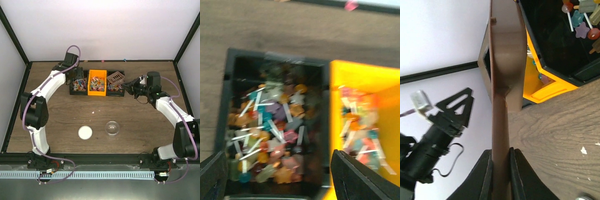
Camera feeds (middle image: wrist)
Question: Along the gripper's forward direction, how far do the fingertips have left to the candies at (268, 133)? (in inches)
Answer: roughly 4.8 in

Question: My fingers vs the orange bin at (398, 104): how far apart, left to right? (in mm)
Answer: right by 165 mm

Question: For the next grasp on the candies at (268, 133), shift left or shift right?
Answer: left

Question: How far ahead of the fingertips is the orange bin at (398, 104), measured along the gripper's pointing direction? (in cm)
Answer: roughly 12.9 cm

